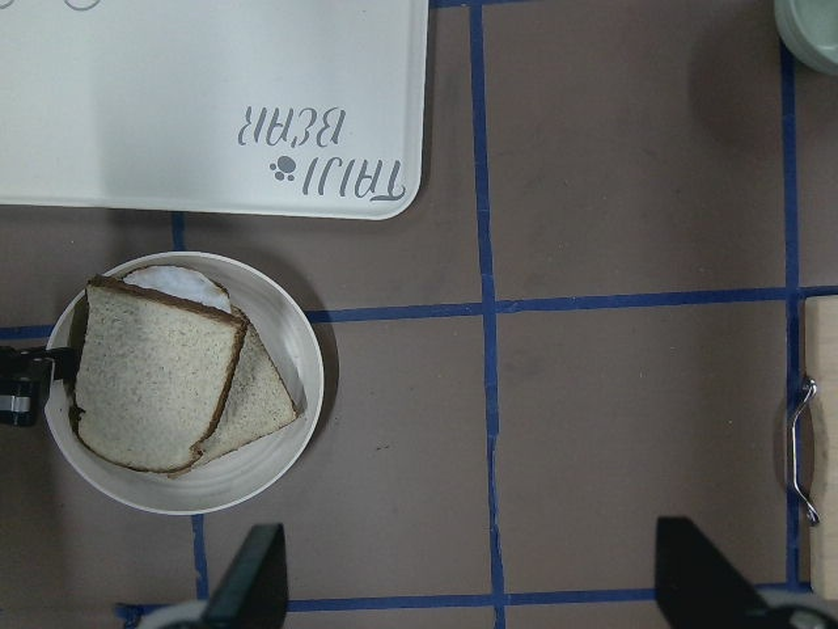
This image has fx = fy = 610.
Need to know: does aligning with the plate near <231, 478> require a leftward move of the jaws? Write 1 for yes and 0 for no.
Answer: 1
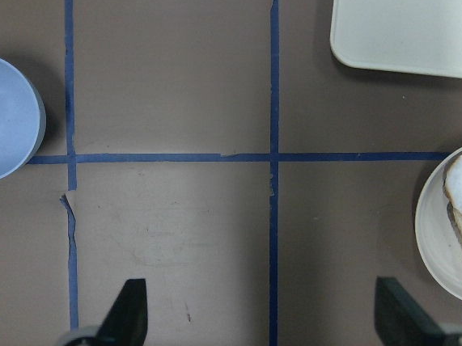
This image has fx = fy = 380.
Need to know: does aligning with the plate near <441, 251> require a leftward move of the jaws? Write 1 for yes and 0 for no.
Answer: 0
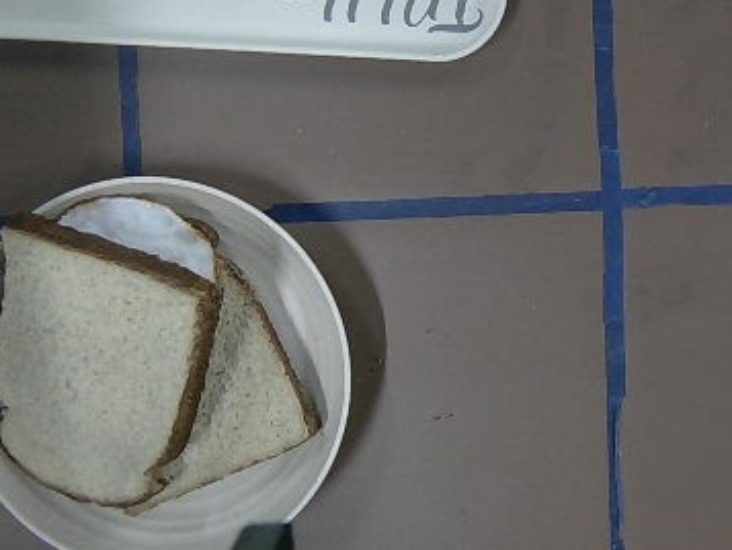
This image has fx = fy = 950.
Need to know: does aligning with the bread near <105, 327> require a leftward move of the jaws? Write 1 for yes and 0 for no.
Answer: 1
